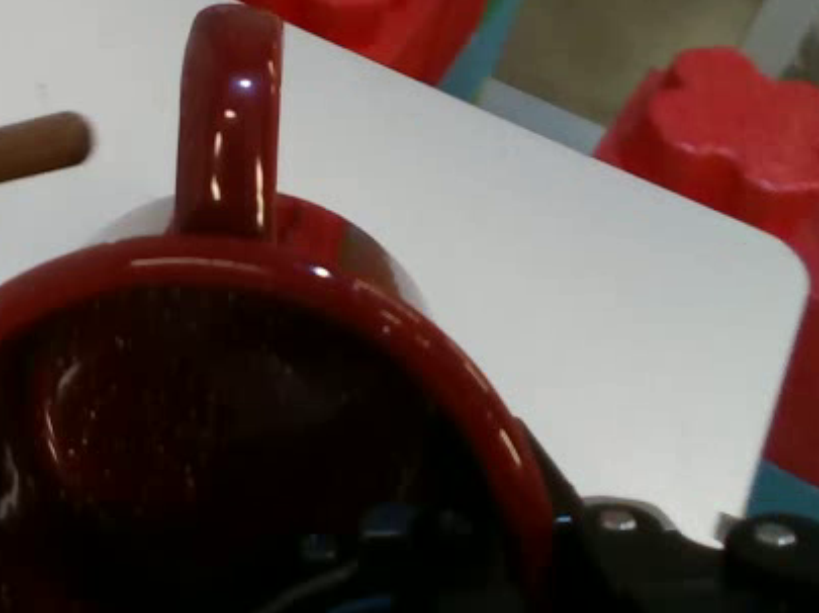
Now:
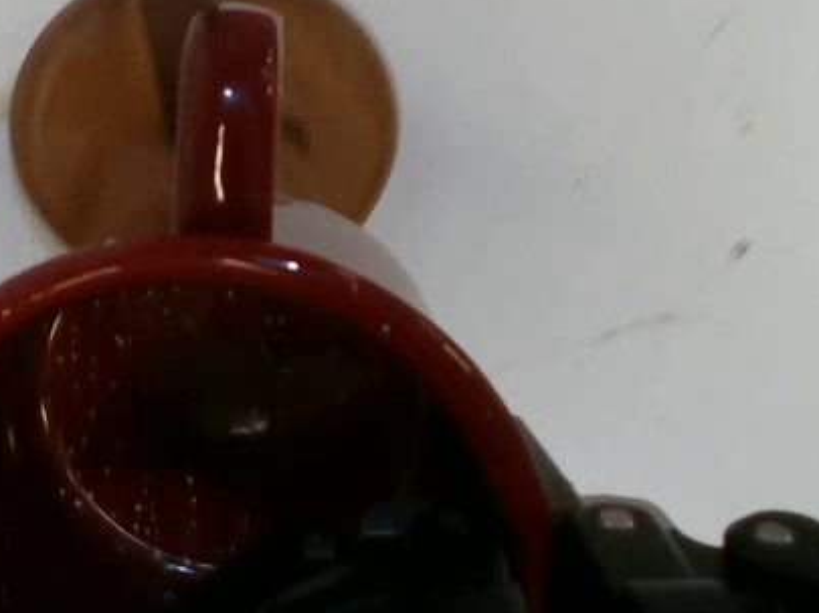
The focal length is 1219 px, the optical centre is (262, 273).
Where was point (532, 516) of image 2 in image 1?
on the gripper
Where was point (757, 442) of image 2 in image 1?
out of view
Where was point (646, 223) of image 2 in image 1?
out of view
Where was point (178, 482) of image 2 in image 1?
moved
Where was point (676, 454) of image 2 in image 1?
out of view
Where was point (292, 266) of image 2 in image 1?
moved
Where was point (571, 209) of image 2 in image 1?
out of view
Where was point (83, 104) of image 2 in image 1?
out of view
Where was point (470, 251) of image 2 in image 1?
out of view
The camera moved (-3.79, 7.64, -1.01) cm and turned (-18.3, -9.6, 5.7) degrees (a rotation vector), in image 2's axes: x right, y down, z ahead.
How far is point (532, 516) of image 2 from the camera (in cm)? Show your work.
Match in image 1: it moves with the camera, so can't triangulate
Depth ≈ 14.6 cm
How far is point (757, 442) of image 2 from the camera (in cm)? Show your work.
Match in image 1: out of view, so can't triangulate
Depth ≈ 42.4 cm
